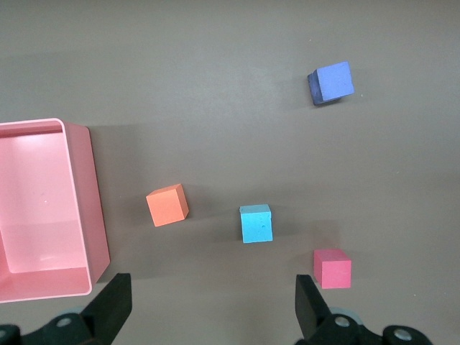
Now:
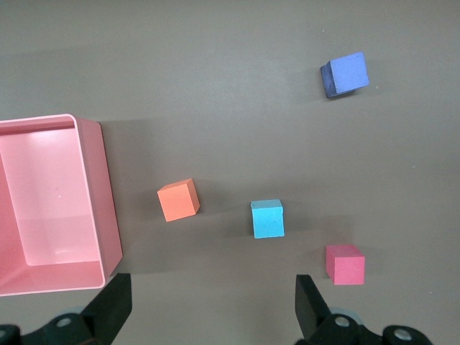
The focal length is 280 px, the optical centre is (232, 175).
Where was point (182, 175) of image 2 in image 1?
[171, 180]
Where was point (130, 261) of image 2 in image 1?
[118, 267]
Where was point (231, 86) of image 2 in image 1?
[221, 92]
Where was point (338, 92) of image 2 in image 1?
[324, 99]
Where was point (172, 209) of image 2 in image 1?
[161, 214]
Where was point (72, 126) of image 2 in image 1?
[60, 131]
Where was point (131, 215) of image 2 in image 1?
[119, 220]
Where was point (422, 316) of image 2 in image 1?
[406, 318]
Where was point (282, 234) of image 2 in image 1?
[271, 239]
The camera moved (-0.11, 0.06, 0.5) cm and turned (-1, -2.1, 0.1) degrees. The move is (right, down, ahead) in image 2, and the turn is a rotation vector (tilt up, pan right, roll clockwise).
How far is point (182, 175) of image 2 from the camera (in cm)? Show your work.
Match in image 1: (171, 180)
Lens distortion: small
With the camera's turn undone = (171, 180) rotated by (1, 2.1, -0.1) degrees = (182, 175)
Shift in x = 182 − 182 = 0 px, too small to triangulate
Estimated depth ≈ 58.1 cm
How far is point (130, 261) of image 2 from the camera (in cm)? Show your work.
Match in image 1: (118, 267)
Lens distortion: small
With the camera's turn undone = (118, 267) rotated by (1, 2.1, -0.1) degrees = (131, 261)
Shift in x = 131 − 130 = 1 px, too small to triangulate
Estimated depth ≈ 61.5 cm
